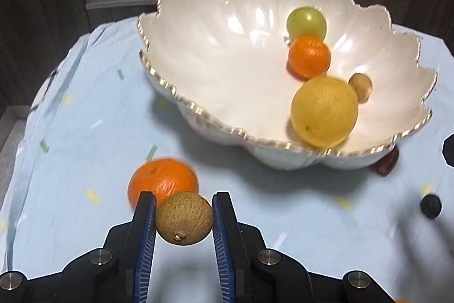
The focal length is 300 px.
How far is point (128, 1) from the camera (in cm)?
60.5
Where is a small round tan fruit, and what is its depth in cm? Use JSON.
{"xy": [184, 218], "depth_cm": 10.7}
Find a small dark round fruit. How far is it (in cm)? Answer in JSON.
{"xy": [430, 206], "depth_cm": 17.9}
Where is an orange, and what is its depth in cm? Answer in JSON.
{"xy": [162, 178], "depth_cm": 18.6}
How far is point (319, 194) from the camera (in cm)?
21.0
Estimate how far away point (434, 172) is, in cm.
20.7
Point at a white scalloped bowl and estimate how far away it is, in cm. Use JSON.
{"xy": [216, 47], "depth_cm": 32.7}
